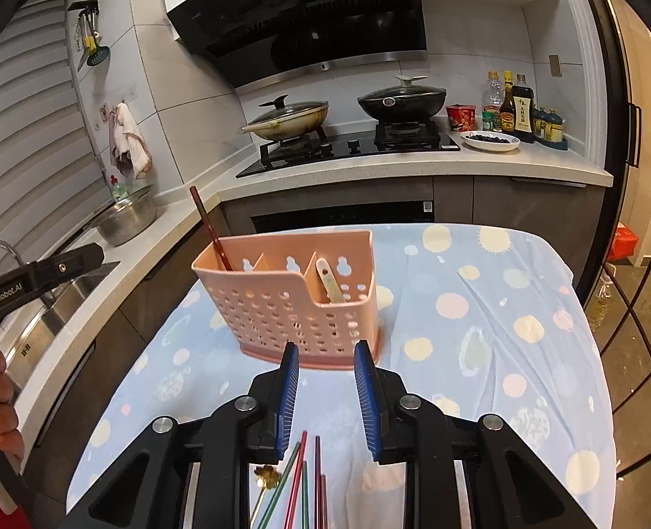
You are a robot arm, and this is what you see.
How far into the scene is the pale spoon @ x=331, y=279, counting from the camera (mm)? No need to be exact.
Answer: around 290 mm
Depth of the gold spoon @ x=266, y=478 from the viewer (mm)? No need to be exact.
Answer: around 202 mm
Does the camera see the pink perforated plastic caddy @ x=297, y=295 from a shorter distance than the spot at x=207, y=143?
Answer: yes
